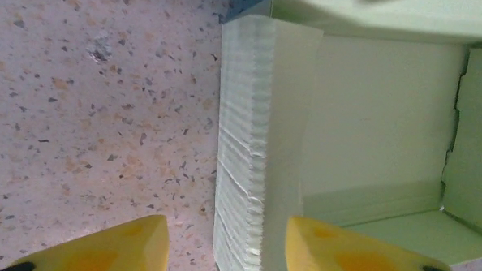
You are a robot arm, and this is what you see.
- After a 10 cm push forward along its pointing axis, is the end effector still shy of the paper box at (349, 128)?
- no
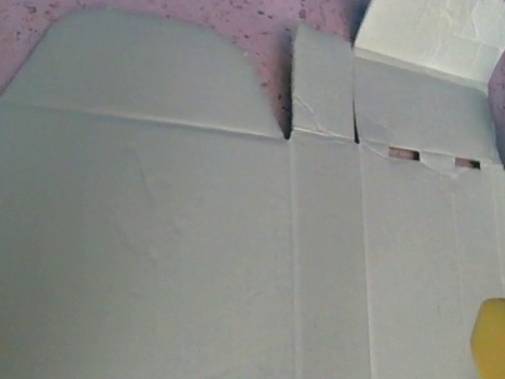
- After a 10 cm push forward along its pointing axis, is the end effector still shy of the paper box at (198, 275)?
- no
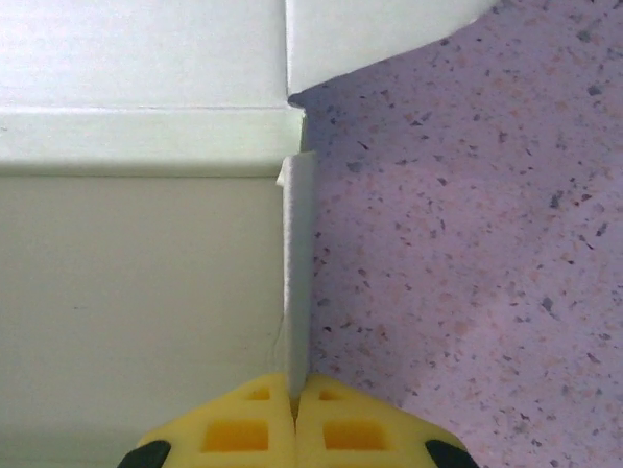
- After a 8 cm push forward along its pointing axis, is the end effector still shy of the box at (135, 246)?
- no
